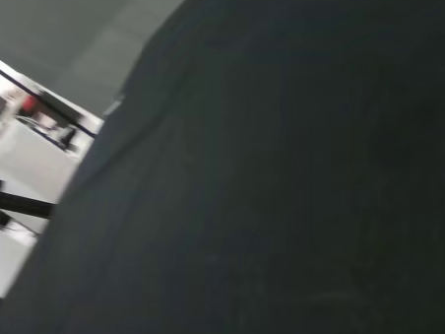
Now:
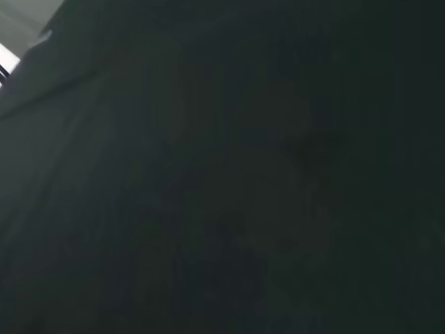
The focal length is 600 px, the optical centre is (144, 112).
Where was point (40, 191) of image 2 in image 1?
[105, 265]
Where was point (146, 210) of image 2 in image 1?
[207, 265]
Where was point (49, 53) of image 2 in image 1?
[122, 114]
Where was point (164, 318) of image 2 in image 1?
out of view
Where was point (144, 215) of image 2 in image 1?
[205, 272]
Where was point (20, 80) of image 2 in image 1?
[96, 148]
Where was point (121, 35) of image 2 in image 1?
[183, 73]
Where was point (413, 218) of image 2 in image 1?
out of view
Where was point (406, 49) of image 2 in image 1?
out of view
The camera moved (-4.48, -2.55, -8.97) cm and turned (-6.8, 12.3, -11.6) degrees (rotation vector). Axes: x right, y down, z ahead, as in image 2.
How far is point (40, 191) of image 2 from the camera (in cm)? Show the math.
In image 1: (105, 265)
Lens distortion: small
With the camera's turn undone = (105, 265) rotated by (6.8, -12.3, 11.6) degrees = (-49, 172)
Parallax in x = -49 - 40 = -89 px
Pixels from centre = -49 - 144 = -193 px
Depth = (focal length × move right - pixels from centre × move ahead) / parallax = (600 × (-4.48) - (-193) × (-8.97)) / (-89) = (-2688 - 1731.21) / (-89) = -4419.21 / (-89) = 49.7 cm
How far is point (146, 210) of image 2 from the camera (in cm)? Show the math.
In image 1: (207, 265)
Lens distortion: small
With the camera's turn undone = (207, 265) rotated by (6.8, -12.3, 11.6) degrees = (54, 188)
Parallax in x = 54 - 146 = -92 px
Pixels from centre = 54 - 144 = -90 px
Depth = (focal length × move right - pixels from centre × move ahead) / parallax = (600 × (-4.48) - (-90) × (-8.97)) / (-92) = (-2688 - 807.3) / (-92) = -3495.3 / (-92) = 38.0 cm
